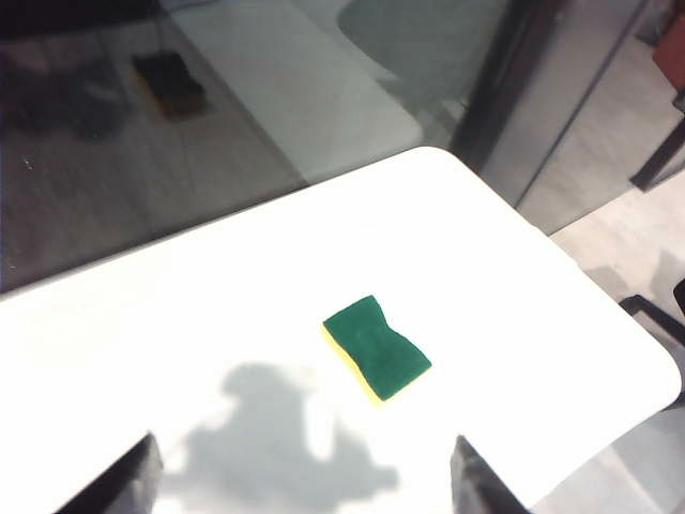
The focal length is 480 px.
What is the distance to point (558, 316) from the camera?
0.587m

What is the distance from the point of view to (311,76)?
0.506 metres

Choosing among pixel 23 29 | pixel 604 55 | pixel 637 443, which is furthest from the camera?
pixel 637 443

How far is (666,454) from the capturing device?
1.294 metres

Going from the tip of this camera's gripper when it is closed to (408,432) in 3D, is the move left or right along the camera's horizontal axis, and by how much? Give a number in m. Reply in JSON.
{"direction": "right", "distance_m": 0.063}

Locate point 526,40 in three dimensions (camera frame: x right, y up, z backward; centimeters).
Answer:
(25.0, 31.3, -70.0)

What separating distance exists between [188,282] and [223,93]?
0.198 meters

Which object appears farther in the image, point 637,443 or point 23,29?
point 637,443

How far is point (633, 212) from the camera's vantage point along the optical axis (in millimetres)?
1817

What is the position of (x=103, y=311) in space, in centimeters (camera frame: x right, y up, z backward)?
(-24.5, -5.2, -48.1)

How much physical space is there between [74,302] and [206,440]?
0.194 m

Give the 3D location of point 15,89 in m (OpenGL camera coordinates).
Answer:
(-0.237, 0.119, -0.342)

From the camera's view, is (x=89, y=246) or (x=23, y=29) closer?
(x=23, y=29)

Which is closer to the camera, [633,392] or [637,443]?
[633,392]

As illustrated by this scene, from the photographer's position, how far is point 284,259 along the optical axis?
561 millimetres

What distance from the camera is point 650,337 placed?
1.942 feet

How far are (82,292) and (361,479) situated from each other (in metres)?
0.326

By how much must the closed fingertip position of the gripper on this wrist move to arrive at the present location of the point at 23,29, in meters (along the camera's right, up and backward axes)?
(-0.206, 0.188, -0.222)

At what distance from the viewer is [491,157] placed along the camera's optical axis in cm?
83.5

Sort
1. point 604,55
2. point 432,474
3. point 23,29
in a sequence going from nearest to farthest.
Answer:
point 23,29, point 432,474, point 604,55

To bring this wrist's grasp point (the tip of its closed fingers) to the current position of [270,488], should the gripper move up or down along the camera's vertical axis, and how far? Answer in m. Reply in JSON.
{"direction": "down", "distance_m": 0.157}

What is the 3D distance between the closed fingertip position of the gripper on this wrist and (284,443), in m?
0.368

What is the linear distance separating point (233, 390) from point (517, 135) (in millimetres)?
628

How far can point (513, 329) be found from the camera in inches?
22.17

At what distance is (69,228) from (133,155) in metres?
0.098

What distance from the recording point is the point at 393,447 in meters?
0.454

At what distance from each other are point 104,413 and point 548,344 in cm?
46.2
